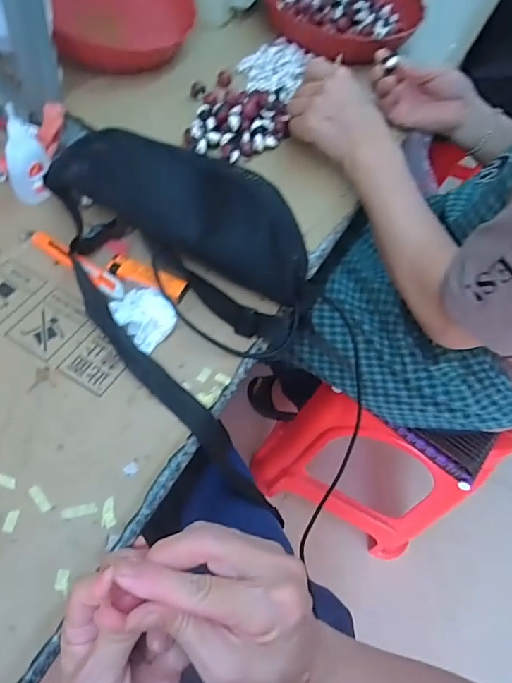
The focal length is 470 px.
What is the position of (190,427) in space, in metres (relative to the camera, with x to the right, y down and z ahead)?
(-0.058, 0.076, 0.402)

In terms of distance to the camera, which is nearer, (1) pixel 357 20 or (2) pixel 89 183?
(2) pixel 89 183

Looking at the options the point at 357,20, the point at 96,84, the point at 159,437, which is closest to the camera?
the point at 159,437

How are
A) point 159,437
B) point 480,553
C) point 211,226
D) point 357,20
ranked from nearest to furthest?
point 159,437
point 211,226
point 357,20
point 480,553

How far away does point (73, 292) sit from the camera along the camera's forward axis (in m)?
0.454

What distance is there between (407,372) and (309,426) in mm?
331

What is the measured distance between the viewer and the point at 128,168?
0.481 metres

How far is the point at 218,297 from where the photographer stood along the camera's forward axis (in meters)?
0.455

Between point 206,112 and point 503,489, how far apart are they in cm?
121.7

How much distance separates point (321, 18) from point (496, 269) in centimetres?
51.1

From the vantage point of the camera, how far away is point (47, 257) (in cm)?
47.0

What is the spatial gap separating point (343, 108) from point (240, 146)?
0.121 metres

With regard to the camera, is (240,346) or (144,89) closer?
(240,346)

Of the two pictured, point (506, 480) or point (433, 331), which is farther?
point (506, 480)

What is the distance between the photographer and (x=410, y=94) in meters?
0.675

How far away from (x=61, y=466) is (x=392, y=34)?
2.427 ft

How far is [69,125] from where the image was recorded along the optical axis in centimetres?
58.8

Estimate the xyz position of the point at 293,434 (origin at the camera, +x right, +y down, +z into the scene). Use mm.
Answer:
(75, 197, 973)

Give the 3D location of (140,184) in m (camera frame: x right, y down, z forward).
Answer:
(-0.116, -0.153, 0.477)

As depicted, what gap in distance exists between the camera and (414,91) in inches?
26.53

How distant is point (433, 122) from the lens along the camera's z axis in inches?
26.16

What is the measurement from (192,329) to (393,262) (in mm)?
236

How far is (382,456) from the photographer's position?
1.137m
